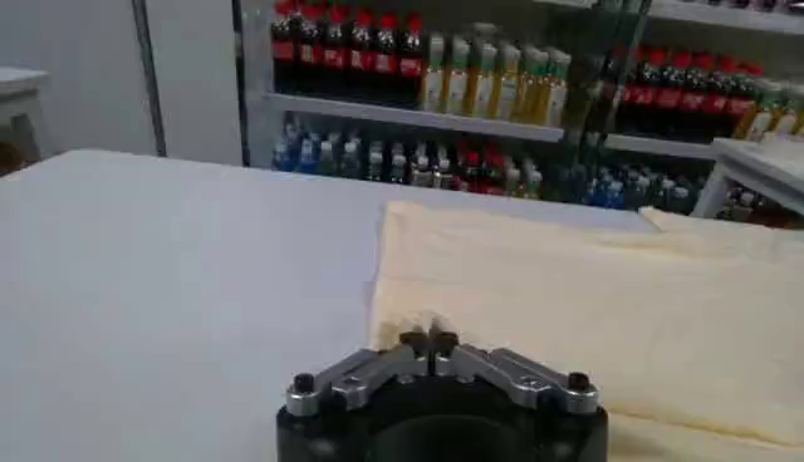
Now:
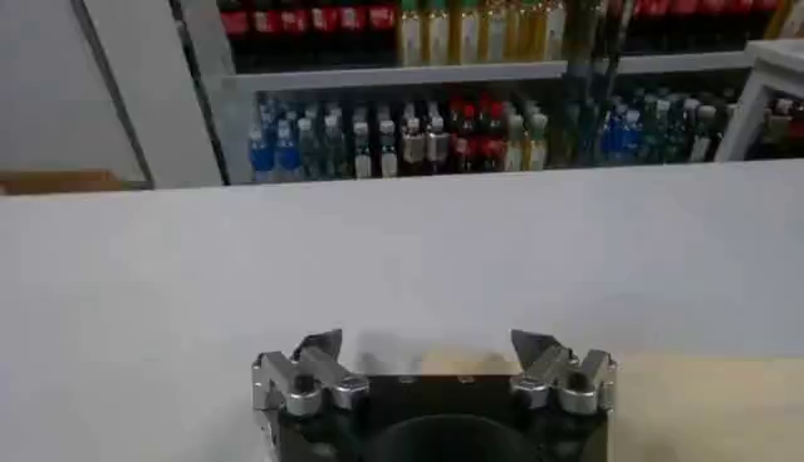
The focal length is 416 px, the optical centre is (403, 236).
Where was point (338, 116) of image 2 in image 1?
[357, 144]
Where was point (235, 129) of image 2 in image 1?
[263, 140]
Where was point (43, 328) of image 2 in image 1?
[153, 238]
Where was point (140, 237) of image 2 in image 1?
[215, 194]
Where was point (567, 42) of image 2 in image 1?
[565, 113]
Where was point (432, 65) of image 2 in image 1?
[448, 114]
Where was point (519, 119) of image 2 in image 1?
[517, 173]
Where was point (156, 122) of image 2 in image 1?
[184, 124]
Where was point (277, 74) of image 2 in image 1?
[311, 99]
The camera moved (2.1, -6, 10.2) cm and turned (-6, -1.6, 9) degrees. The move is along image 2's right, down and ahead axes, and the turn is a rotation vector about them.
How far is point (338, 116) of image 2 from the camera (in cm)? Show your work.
Same point in image 1: (357, 144)
Lens distortion: small
Without the rotation = (357, 144) rotated by (6, 1.6, -9) degrees = (350, 105)
Shift in x = 350 - 338 = 12 px
Pixels from centre = 350 - 403 = -53 px
Depth = (focal length · move right - pixels from centre · move ahead) / shift = (416 · 2.1 - (-53) · 10.2) / 12 = (873.6 - (-540.6)) / 12 = 1414.2 / 12 = 117.9 cm
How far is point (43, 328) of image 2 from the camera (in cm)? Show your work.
Same point in image 1: (153, 238)
Lens distortion: small
Without the rotation = (153, 238) rotated by (6, 1.6, -9) degrees = (168, 232)
Shift in x = 168 - 43 = 125 px
Pixels from centre = 168 - 403 = -235 px
Depth = (focal length · move right - pixels from centre · move ahead) / shift = (416 · 2.1 - (-235) · 10.2) / 125 = (873.6 - (-2397)) / 125 = 3270.6 / 125 = 26.2 cm
